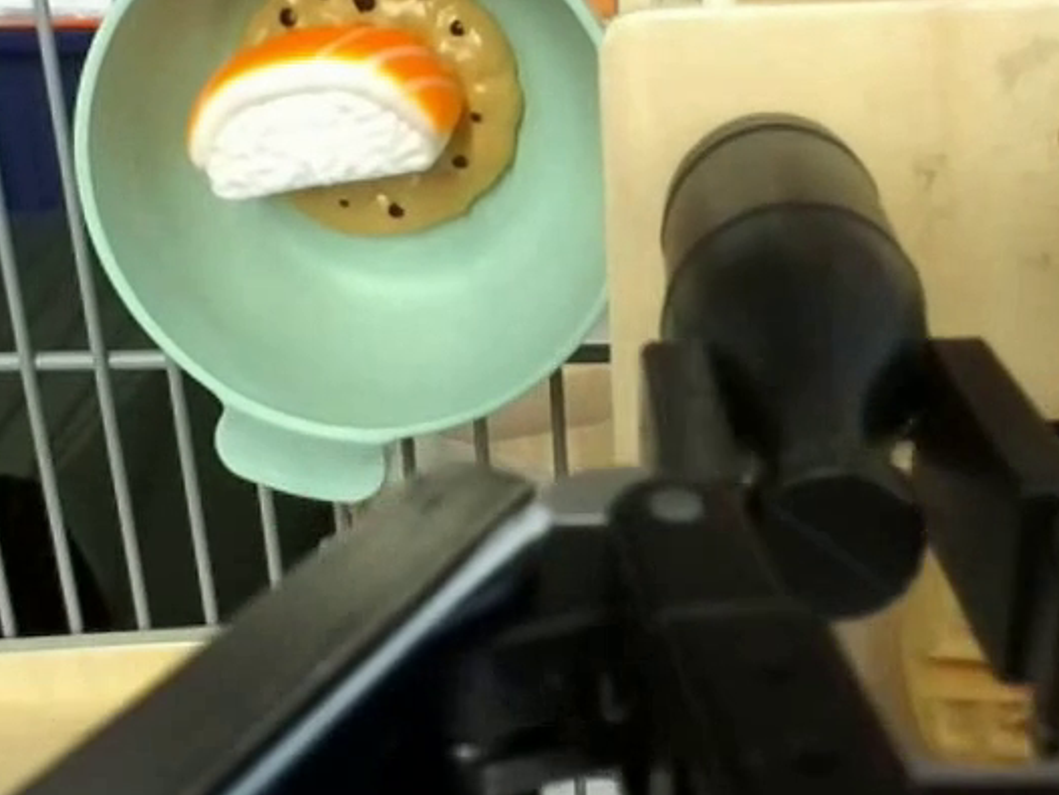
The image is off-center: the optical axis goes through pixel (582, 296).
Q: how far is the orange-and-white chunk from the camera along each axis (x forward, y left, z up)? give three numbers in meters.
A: (0.304, 0.048, 0.039)
